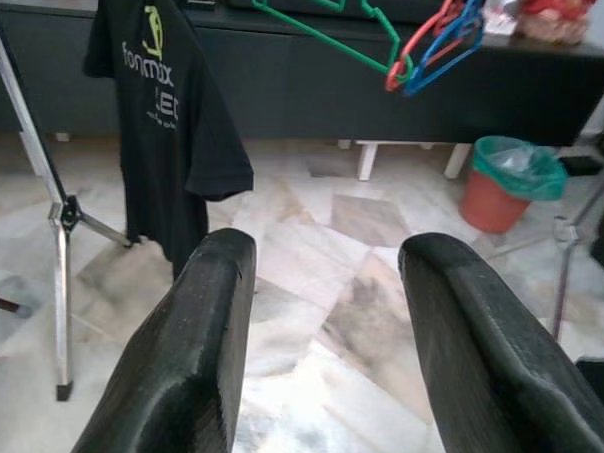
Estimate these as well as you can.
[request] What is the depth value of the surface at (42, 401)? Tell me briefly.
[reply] The z-distance from the camera to the surface at (42, 401) is 82.6 centimeters.
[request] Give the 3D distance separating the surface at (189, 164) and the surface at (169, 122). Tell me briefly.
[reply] Between the surface at (189, 164) and the surface at (169, 122), the distance is 7.5 centimeters.
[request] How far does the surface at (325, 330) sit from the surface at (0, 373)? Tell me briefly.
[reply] From the surface at (0, 373) to the surface at (325, 330) it is 72.5 centimeters.
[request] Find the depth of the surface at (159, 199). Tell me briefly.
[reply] Measured from the camera, the surface at (159, 199) is 76.5 centimeters away.
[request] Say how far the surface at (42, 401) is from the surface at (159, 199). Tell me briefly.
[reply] The straight-line distance between the surface at (42, 401) and the surface at (159, 199) is 48.9 centimeters.
